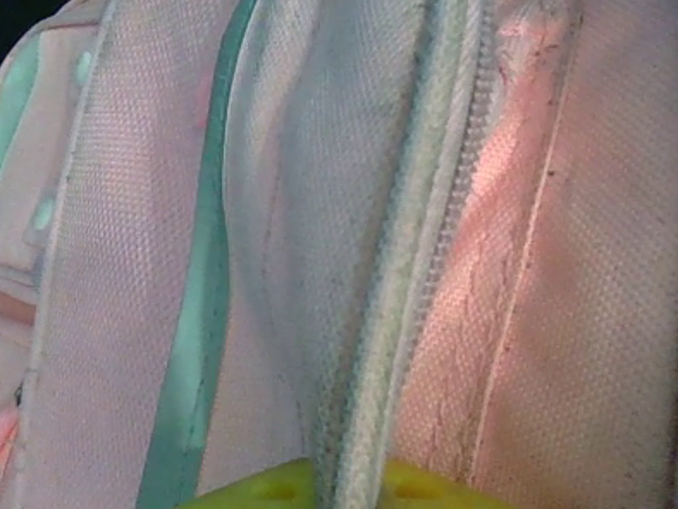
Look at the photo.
the spot at (541,59) depth value	0.096 m
distance from camera to the spot at (527,275)	0.092 m
true distance the spot at (525,122) to the spot at (527,275)	0.022 m
the spot at (615,361) depth (from camera)	0.083 m
the spot at (406,267) camera range	0.076 m
Distance (the spot at (615,361), the spot at (406,267))	0.030 m
the spot at (525,122) depth from viewpoint	0.095 m
estimated 3D distance, the spot at (463,251) to the spot at (541,59)	0.030 m
